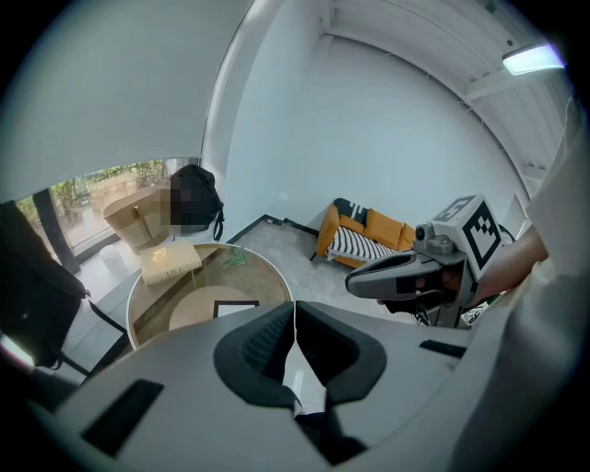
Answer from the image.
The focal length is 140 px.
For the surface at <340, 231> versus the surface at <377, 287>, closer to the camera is the surface at <377, 287>.
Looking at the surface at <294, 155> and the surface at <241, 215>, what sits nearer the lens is the surface at <241, 215>.
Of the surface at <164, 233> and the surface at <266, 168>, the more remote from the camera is the surface at <266, 168>.
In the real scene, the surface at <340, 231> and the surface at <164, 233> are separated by 1.58 m, point to point.
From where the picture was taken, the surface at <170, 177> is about 0.60 m away.
